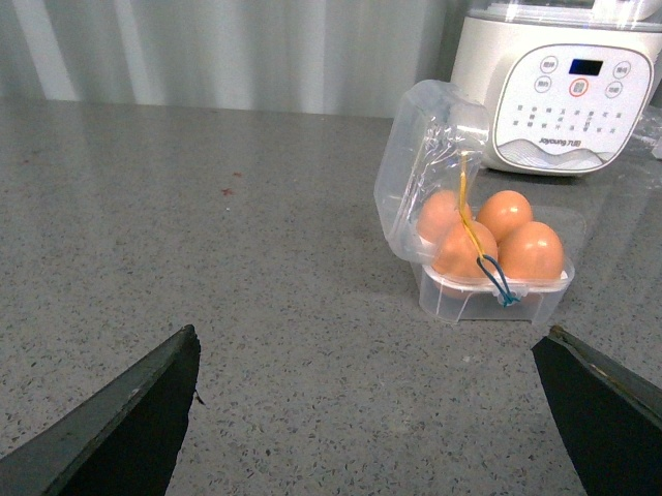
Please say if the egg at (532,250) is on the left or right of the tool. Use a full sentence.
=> Horizontally, the egg at (532,250) is offset from the gripper to the right.
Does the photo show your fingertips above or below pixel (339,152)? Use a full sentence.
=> The fingertips appear below pixel (339,152) in the photo.
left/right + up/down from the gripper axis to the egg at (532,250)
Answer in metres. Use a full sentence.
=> The sideways and vertical offset from the gripper's axis to the egg at (532,250) is 0.115 m to the right and 0.055 m down.
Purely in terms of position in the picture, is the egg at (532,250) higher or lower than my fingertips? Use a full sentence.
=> The egg at (532,250) is higher in the picture.
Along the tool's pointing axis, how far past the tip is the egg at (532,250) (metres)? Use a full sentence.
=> The egg at (532,250) lies ahead of the gripper tips, along the gripper axis, by 0.142 m.
